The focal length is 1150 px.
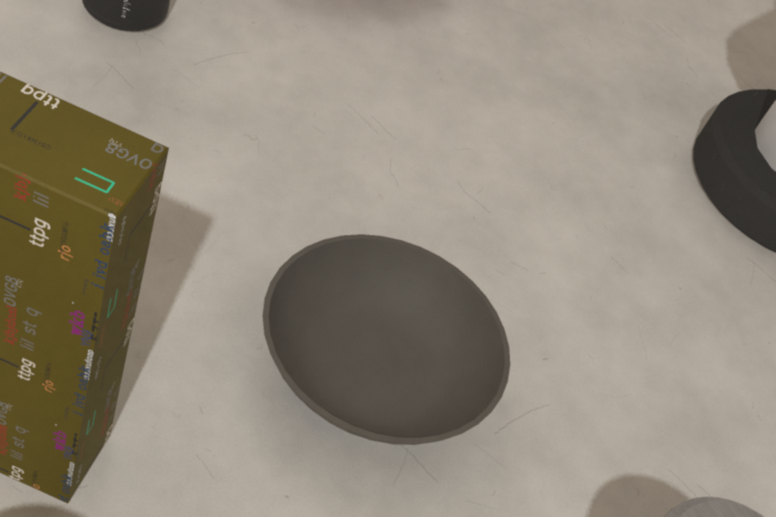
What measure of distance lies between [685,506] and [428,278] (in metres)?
0.215

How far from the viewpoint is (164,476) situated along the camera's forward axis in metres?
0.519

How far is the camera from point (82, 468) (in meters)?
0.491

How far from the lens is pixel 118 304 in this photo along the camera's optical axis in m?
0.420

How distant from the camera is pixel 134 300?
17.49 inches

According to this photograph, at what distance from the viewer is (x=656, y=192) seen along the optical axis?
2.468ft

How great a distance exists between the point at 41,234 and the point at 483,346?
0.902 feet

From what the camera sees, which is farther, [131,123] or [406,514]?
[131,123]

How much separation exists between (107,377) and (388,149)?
0.292m

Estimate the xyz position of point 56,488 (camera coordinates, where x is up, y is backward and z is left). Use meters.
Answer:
(-0.098, -0.490, 0.141)

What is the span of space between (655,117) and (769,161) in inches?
3.60

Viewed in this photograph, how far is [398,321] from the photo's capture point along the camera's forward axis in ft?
2.008

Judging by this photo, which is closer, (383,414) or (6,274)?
(6,274)

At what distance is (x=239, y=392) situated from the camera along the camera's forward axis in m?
0.559

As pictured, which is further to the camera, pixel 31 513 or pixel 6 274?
pixel 31 513

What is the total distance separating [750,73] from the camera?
88.0 centimetres

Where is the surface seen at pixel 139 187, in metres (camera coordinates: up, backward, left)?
(0.023, -0.374, 0.081)
